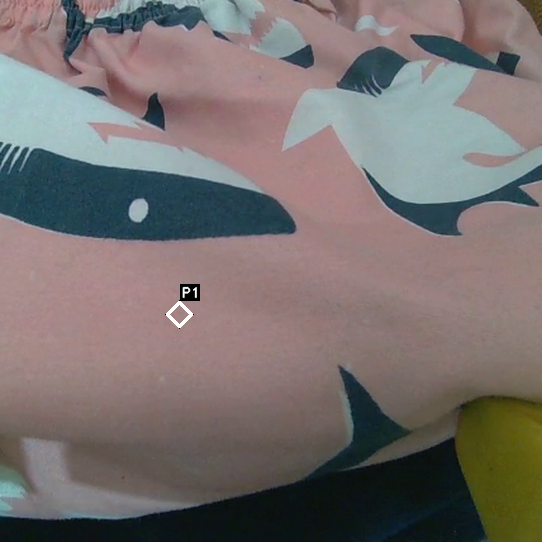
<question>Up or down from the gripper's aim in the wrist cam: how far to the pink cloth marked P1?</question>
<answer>Up by 2.9 centimetres.</answer>
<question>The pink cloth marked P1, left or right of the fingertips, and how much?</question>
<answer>Left by 0.5 centimetres.</answer>
